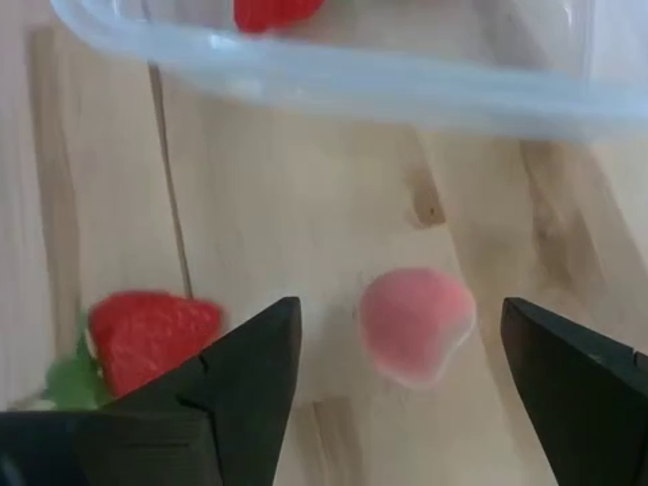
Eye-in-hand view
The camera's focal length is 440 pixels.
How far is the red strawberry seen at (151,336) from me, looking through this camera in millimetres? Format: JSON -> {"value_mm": 114}
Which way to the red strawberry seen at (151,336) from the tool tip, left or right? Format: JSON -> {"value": "left"}
